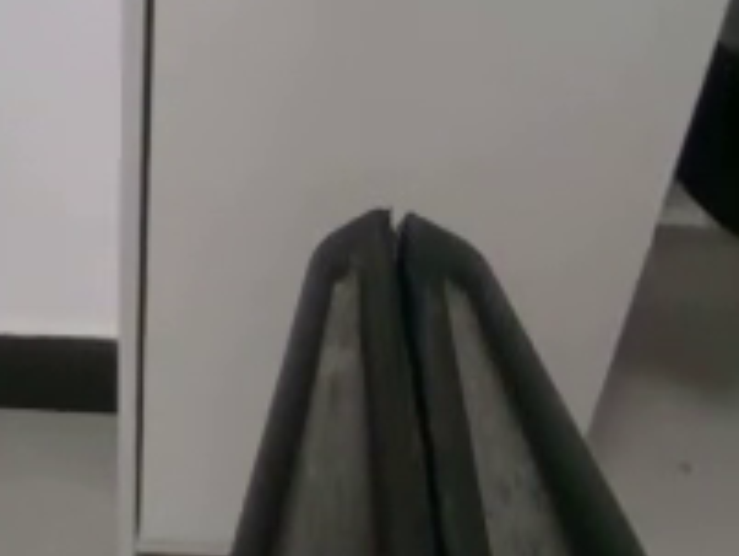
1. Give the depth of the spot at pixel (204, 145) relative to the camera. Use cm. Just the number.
49.6
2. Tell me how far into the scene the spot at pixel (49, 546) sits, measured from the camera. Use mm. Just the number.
811
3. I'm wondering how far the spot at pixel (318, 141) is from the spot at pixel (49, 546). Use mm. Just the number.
437
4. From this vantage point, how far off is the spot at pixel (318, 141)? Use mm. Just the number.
505
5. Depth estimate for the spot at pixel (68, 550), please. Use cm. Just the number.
81.1
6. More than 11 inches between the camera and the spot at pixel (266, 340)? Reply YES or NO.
YES
